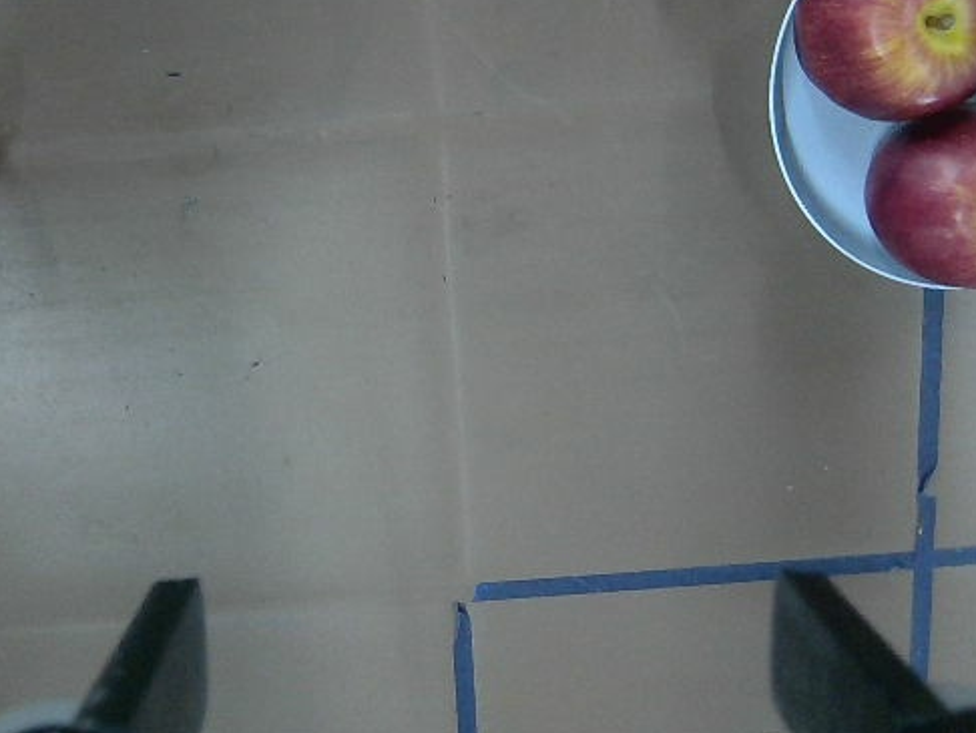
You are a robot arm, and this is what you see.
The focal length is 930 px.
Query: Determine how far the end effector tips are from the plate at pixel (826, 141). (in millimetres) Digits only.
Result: 333
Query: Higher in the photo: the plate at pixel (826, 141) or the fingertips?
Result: the plate at pixel (826, 141)
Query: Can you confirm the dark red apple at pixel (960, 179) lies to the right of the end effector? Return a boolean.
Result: true
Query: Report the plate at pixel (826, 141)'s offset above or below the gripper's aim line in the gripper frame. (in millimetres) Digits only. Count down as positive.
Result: -85
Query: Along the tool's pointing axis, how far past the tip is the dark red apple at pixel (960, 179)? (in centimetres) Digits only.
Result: 21.8
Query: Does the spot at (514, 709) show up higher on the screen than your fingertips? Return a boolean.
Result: false
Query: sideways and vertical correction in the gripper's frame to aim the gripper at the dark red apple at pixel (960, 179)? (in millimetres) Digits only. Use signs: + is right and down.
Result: (203, -69)
